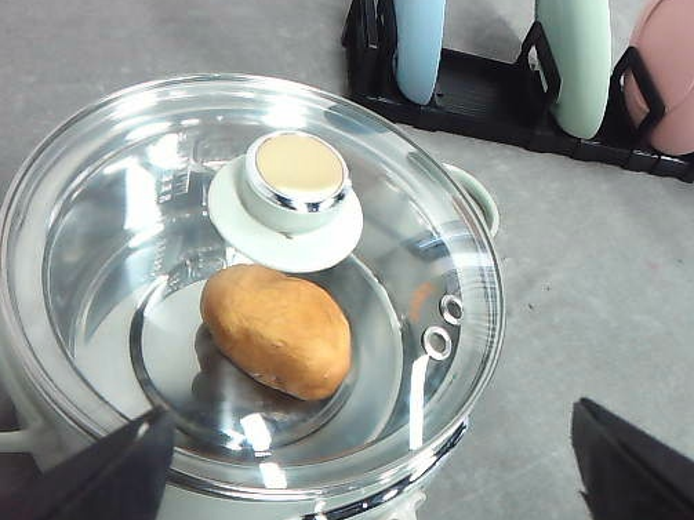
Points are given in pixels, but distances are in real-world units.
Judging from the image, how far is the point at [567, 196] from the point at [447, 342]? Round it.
0.37 metres.

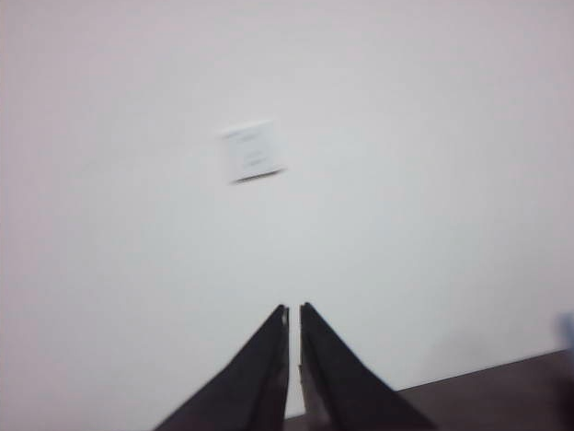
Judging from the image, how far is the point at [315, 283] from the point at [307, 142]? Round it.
0.25 metres.

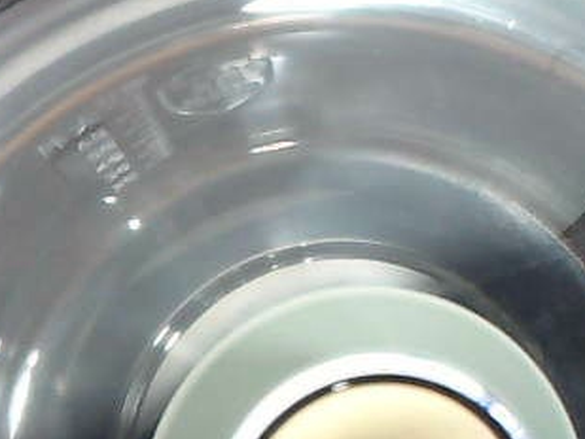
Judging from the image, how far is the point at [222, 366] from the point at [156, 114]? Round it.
0.09 metres.

